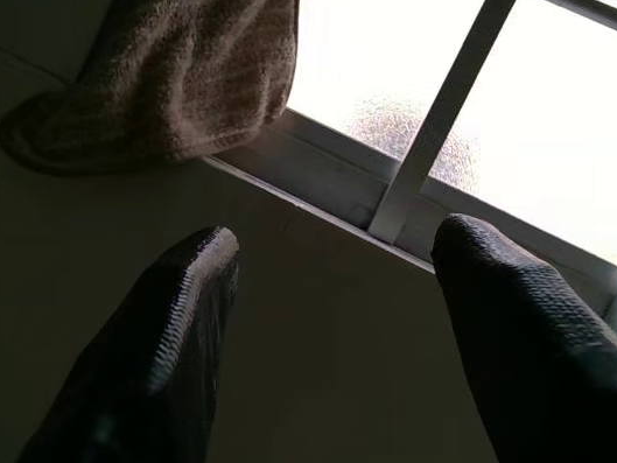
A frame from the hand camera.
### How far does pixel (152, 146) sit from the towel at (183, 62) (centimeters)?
5.4

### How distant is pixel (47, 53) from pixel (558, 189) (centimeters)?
36.3

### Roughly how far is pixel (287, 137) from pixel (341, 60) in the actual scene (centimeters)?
7.2

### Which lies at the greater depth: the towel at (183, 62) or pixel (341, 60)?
pixel (341, 60)

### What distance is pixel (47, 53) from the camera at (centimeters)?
28.1

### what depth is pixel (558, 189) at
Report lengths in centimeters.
35.4

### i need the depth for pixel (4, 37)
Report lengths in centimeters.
28.3

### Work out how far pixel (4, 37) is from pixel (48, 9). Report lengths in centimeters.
3.4

